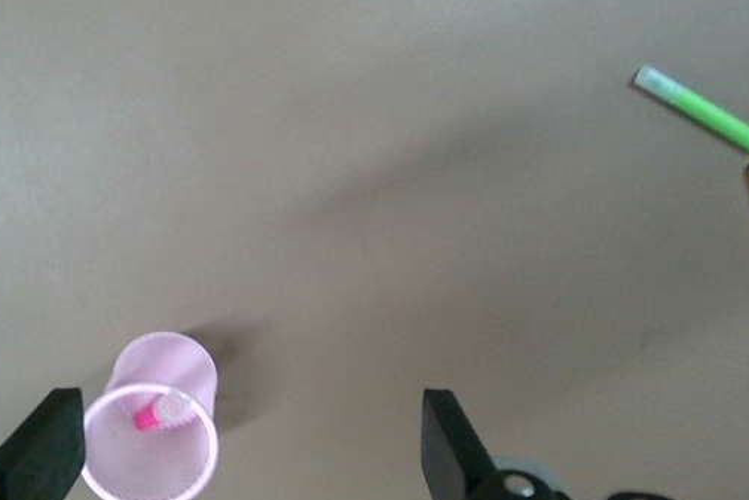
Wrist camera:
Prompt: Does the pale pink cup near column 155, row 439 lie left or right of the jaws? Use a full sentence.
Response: Compared with the jaws, the pale pink cup near column 155, row 439 is off to the left.

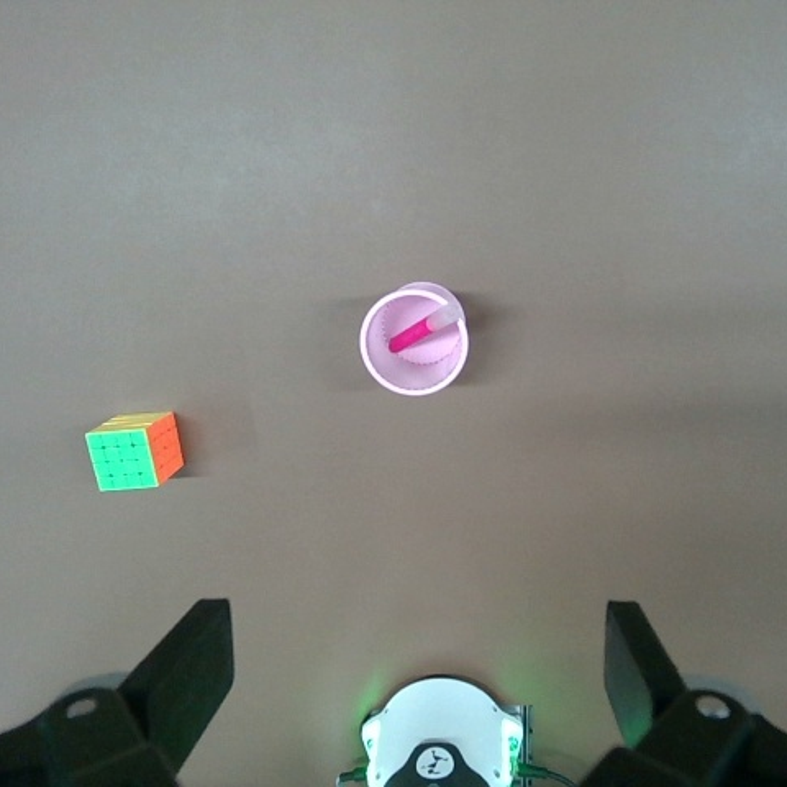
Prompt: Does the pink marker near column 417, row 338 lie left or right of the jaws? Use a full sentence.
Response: Compared with the jaws, the pink marker near column 417, row 338 is off to the left.

